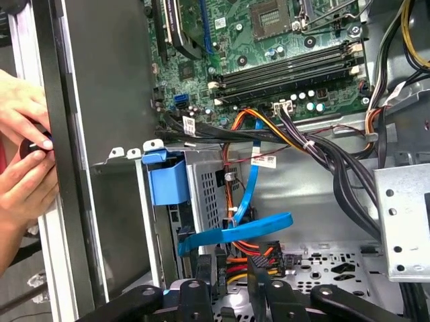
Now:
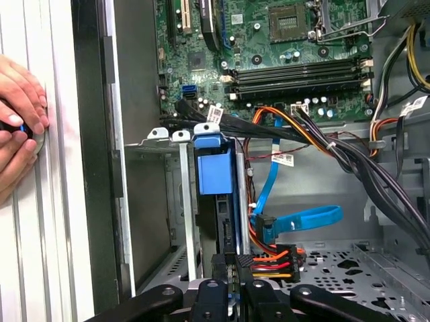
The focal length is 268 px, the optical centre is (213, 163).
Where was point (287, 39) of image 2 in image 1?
[271, 35]
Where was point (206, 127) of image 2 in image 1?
[152, 144]
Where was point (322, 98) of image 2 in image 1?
[310, 92]
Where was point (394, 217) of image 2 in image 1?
[357, 220]
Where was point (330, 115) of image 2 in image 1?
[320, 109]
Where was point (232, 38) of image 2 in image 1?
[214, 44]
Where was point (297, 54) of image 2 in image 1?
[281, 49]
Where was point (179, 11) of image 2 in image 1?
[165, 26]
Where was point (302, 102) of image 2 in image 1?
[286, 99]
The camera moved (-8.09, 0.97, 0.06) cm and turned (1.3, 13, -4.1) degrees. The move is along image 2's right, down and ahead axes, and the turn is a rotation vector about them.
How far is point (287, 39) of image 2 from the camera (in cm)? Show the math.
Match in image 1: (271, 35)
Lens distortion: small
Corrected for the turn = (271, 35) rotated by (-1.3, -13, 4.1) degrees = (217, 48)
Parallax in x = 217 - 287 = -70 px
Pixels from centre = 217 - 213 = 4 px
Depth = (focal length * move right - pixels from centre * move ahead) / parallax = (268 * (-8.09) - 4 * 0.06) / (-70) = (-2168.12 - 0.24) / (-70) = -2168.36 / (-70) = 31.0 cm
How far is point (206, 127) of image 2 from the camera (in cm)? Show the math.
Match in image 1: (152, 144)
Lens distortion: small
Corrected for the turn = (152, 144) rotated by (-1.3, -13, 4.1) degrees = (85, 142)
Parallax in x = 85 - 206 = -121 px
Pixels from centre = 85 - 213 = -128 px
Depth = (focal length * move right - pixels from centre * move ahead) / parallax = (268 * (-8.09) - (-128) * 0.06) / (-121) = (-2168.12 - (-7.68)) / (-121) = -2160.44 / (-121) = 17.9 cm
